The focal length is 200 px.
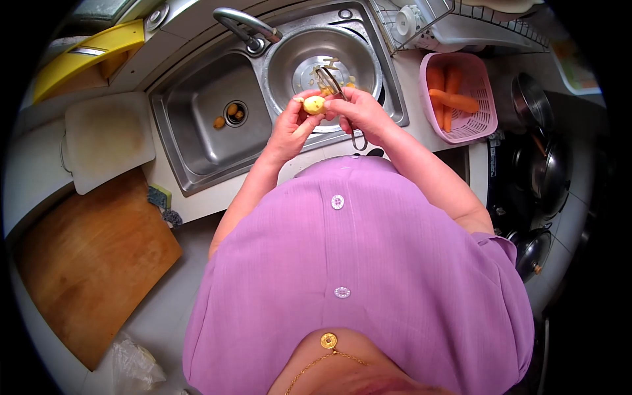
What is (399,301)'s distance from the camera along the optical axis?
15.3 cm

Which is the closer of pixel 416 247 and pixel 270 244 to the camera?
pixel 416 247

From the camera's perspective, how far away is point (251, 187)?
338 millimetres

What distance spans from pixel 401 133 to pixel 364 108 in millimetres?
69

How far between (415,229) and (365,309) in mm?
83

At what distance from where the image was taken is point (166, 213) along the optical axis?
587 mm

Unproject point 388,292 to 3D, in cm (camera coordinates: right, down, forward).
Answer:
(6.8, 7.5, 16.2)

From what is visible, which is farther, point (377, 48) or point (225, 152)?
point (225, 152)

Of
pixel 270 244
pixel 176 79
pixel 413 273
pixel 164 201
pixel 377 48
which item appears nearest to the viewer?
pixel 413 273

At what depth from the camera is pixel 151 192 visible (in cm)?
56.3

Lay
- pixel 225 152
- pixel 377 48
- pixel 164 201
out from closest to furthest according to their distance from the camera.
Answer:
pixel 377 48, pixel 164 201, pixel 225 152

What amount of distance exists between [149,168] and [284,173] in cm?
53.5

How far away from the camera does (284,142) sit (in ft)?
0.994

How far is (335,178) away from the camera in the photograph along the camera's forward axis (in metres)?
0.210

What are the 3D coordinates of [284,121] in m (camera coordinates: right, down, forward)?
(-0.043, -0.136, 0.291)

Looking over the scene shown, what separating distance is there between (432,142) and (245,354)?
61.9 cm

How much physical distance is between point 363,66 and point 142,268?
998 mm

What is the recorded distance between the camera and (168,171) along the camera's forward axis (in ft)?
1.827

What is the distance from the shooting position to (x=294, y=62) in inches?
19.57

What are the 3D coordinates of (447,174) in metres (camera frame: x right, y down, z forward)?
(0.213, -0.055, 0.263)

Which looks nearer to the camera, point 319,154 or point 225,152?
point 319,154

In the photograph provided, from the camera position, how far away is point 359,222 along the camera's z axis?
0.195 metres

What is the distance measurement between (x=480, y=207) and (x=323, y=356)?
317 millimetres
